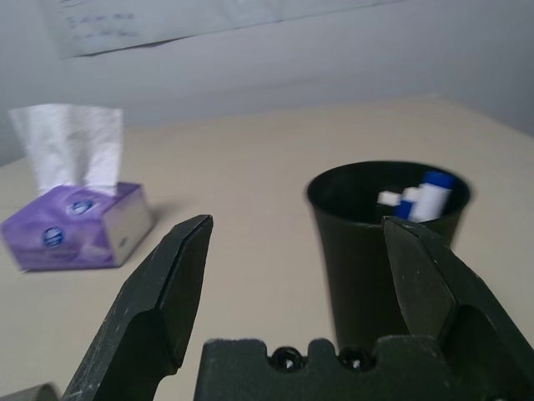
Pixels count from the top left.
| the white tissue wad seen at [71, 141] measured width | 10.6 cm |
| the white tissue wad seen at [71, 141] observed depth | 36.2 cm |
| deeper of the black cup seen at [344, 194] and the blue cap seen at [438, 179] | the black cup |
